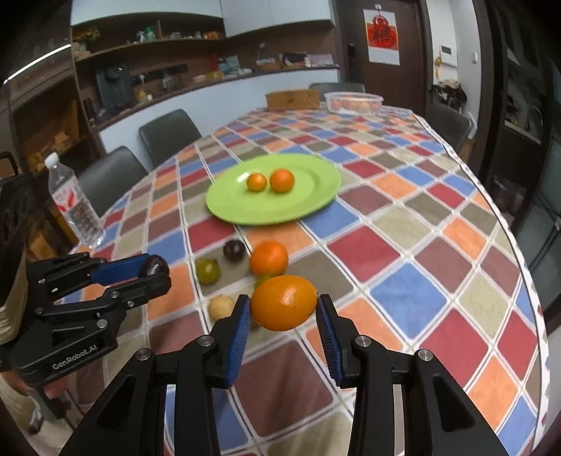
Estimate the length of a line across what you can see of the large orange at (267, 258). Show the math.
Physical size: about 3.8 cm
Edges: (249, 259), (288, 257)
Size in pixels = sqrt((288 - 249)^2 + (259 - 257)^2) = 39 px
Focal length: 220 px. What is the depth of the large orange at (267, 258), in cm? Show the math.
Distance from the camera = focal length * physical size / size in pixels = 220 * 3.8 / 39 = 21.4 cm
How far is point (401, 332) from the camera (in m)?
0.161
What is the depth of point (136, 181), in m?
0.770
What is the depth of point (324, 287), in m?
0.209
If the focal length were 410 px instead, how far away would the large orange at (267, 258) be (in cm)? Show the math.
Distance from the camera = focal length * physical size / size in pixels = 410 * 3.8 / 39 = 39.9 cm
